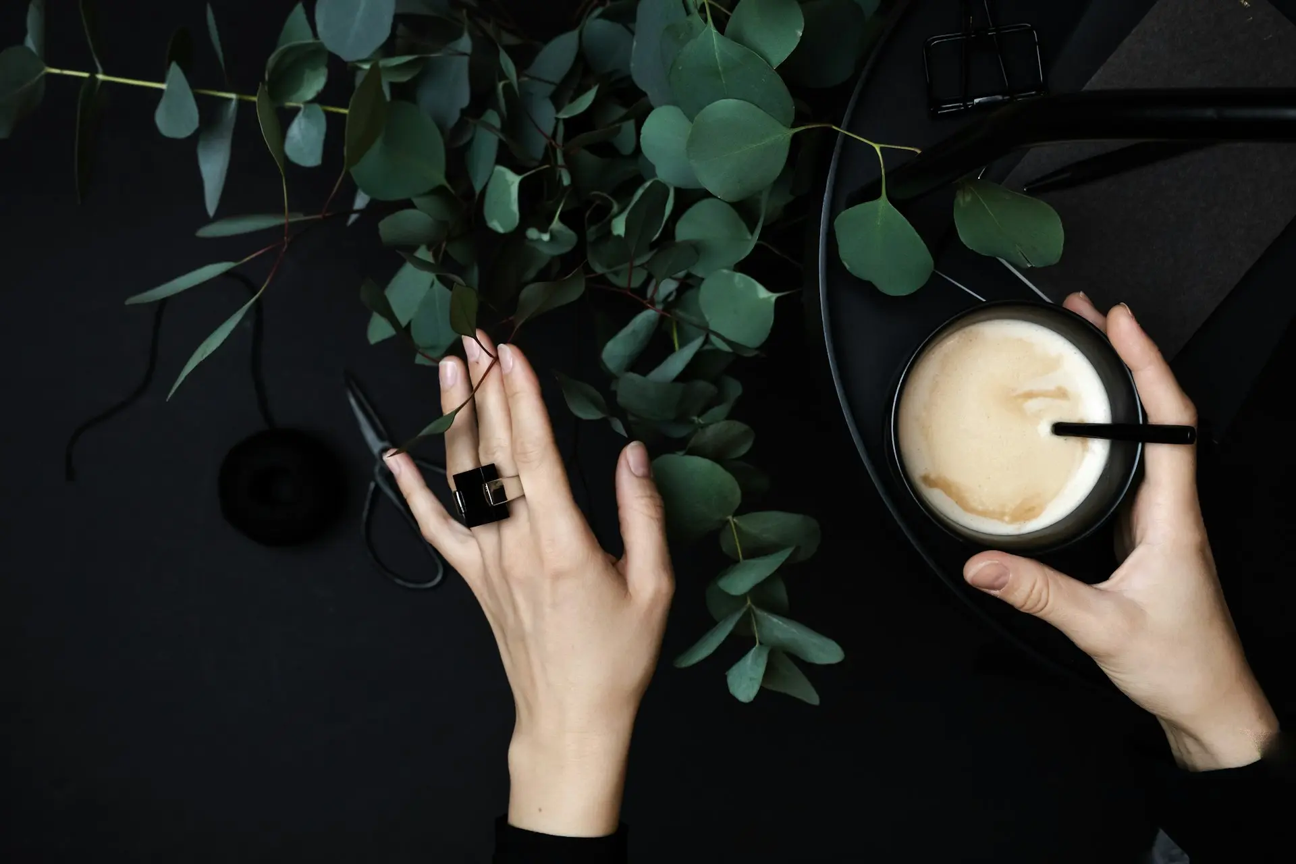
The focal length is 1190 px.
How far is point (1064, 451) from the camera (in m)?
0.45
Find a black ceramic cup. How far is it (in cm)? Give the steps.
Pixel: (1118, 451)
Opposite edges: (1032, 304), (1058, 547)
Size in pixels = sqrt((1058 - 1032)**2 + (547 - 304)**2) = 244 px
Actual size ~ 9.2 cm
Depth = focal length * actual size / size in pixels = 1190 * 9.2 / 244 = 44.9 cm
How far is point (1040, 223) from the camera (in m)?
0.43
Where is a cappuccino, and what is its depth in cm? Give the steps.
Pixel: (1001, 428)
Opposite edges: (1001, 319), (1001, 534)
Size in pixels = 534 - 319 = 215 px
Actual size ~ 8.1 cm
Depth = focal length * actual size / size in pixels = 1190 * 8.1 / 215 = 44.8 cm
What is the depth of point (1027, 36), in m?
0.49
